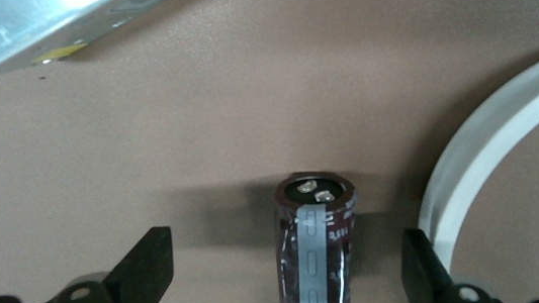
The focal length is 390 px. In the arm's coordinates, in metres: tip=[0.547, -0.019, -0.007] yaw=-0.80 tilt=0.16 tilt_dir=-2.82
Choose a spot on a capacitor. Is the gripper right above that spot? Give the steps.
Capacitor: at (317, 259)
Going straight down, the gripper lands at: (287, 250)
Offset right in the picture ≈ 0.015 m
Offset up in the picture ≈ 0.016 m (measured in the arm's xy plane; from this camera angle, the point appears below the landing spot)
Picture right, in the arm's axes = (cos(yaw), sin(yaw)) = (cos(-0.80), sin(-0.80)) = (0.697, -0.717)
Picture up, in the arm's axes = (-sin(yaw), cos(yaw)) = (0.717, 0.697)
Move = offset right · picture right + offset up · picture up = 0.015 · (0.697, -0.717) + 0.016 · (0.717, 0.697) = (0.022, 0.000) m
Goal = tip + move = (0.547, -0.019) + (0.022, 0.000) = (0.569, -0.019) m
Length of the move = √(0.022² + 0.000²) = 0.022 m
Lined up (within 0.02 m)? 0.022 ≥ 0.02, so no
